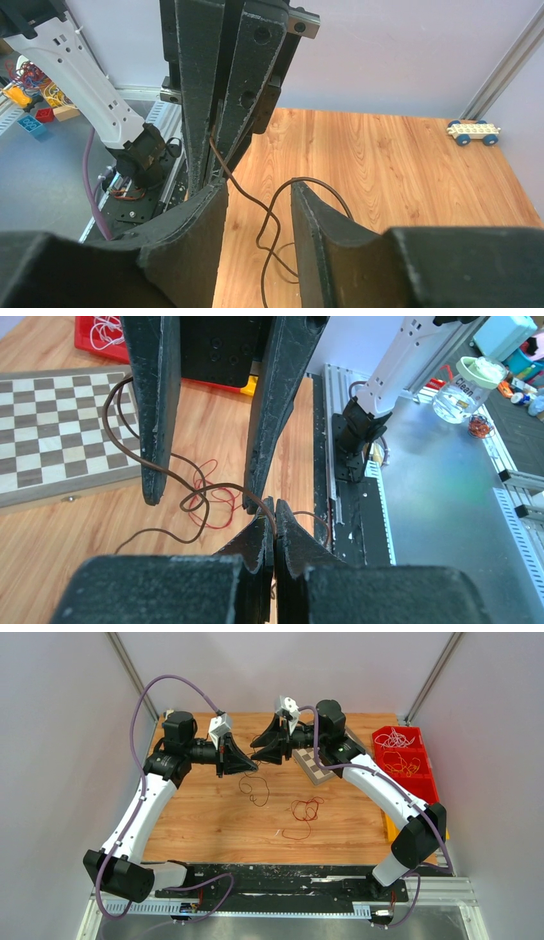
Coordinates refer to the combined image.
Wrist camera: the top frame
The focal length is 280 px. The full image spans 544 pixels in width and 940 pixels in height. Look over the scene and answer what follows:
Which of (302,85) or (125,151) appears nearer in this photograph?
(125,151)

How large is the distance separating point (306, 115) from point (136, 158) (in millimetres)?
427

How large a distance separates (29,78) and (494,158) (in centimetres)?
120.9

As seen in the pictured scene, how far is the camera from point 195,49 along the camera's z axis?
129 mm

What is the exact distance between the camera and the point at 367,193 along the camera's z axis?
22.49 inches

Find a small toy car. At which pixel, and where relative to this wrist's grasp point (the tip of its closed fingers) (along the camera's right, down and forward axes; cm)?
[473, 131], offset (48.7, -6.6, 49.3)

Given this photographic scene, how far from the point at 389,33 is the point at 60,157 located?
0.794 m

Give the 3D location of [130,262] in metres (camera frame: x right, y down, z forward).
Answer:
(-0.024, 0.019, 0.047)

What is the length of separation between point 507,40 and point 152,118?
83.9 centimetres

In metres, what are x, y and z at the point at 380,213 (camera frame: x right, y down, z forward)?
(0.219, 0.120, 0.542)

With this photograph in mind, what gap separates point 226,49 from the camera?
0.135m

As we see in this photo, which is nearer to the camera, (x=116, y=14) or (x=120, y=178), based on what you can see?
(x=120, y=178)

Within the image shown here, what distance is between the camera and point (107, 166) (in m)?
0.612

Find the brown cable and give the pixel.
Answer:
(266, 221)

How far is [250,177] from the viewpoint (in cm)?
59.8

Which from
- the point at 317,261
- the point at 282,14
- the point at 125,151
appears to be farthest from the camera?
the point at 125,151

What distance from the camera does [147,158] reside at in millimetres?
489

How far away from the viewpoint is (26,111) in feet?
2.374

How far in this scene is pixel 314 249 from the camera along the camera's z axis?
6.9cm
